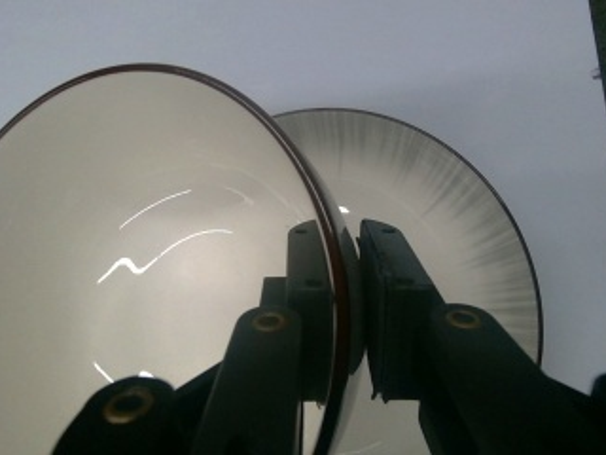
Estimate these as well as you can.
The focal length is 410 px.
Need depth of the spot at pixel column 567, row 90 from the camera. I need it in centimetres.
The spot at pixel column 567, row 90 sits about 19.2 cm away.
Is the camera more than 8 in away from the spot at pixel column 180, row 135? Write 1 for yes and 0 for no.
0
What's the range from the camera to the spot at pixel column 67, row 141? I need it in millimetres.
132 mm or so.
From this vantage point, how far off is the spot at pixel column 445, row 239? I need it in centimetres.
Somewhere near 17.4 cm.
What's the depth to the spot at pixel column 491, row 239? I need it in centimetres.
Roughly 16.5 cm from the viewpoint.
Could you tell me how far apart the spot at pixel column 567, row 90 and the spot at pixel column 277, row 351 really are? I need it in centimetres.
roughly 20.2 cm
